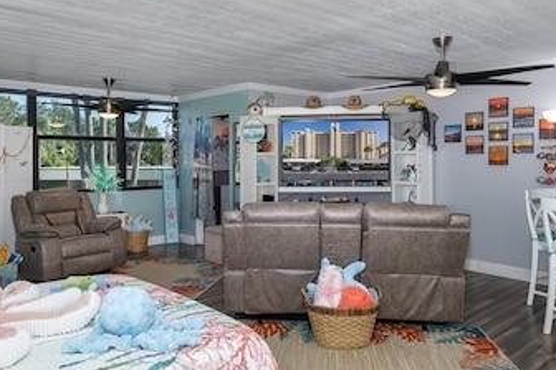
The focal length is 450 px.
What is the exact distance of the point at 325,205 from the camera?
3.57m

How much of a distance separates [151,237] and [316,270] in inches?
167

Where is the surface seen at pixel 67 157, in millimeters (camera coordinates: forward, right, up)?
(6532, -3093, 406)

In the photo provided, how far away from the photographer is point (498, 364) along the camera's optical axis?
298cm

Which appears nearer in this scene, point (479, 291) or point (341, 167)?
point (479, 291)

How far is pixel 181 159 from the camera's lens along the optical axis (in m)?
7.46

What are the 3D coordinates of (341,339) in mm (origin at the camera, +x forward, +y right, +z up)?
(3125, 435, -1057)

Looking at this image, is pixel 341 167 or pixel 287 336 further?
pixel 341 167

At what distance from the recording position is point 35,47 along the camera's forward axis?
4112 mm

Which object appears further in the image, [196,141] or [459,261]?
[196,141]

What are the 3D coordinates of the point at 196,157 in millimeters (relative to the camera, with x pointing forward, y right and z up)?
(7076, -1300, 439)

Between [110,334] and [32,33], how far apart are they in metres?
3.12

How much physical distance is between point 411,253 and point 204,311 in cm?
199

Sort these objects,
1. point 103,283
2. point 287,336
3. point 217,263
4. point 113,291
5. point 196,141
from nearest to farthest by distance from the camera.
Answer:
point 113,291 < point 103,283 < point 287,336 < point 217,263 < point 196,141

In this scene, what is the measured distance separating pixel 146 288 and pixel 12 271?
261cm

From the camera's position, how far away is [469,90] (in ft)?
18.1

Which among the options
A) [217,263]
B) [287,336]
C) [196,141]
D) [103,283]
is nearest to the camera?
[103,283]

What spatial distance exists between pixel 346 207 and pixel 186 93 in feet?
14.2

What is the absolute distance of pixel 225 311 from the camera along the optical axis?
156 inches

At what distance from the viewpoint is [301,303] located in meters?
3.61

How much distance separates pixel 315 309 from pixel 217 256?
9.05 ft

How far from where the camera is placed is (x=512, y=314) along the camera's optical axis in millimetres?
3953

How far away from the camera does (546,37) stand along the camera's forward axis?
12.8 feet
